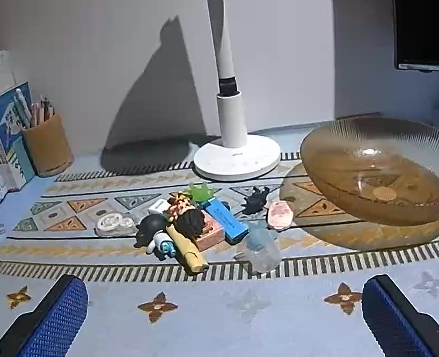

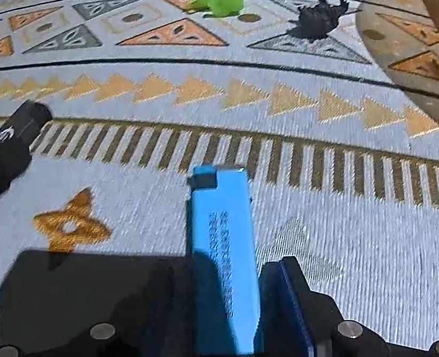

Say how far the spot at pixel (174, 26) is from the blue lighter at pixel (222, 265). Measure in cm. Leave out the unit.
19
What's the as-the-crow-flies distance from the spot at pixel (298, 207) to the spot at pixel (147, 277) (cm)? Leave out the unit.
7
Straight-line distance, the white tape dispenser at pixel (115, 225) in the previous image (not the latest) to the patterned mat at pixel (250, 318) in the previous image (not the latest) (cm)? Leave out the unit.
24
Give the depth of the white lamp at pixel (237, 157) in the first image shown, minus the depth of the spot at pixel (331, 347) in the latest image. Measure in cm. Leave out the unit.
51
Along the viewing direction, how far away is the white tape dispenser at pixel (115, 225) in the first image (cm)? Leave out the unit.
46
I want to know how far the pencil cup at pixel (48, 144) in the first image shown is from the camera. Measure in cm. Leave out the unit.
65
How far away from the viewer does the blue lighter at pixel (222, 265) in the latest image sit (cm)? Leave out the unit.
12
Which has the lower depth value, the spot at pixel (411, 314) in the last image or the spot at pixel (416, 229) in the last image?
spot at pixel (411, 314) in the last image
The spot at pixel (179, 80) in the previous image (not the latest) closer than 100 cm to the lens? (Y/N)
Y
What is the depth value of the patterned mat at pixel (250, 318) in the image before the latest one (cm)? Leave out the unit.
31
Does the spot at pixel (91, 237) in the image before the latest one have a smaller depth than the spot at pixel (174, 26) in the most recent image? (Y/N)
N
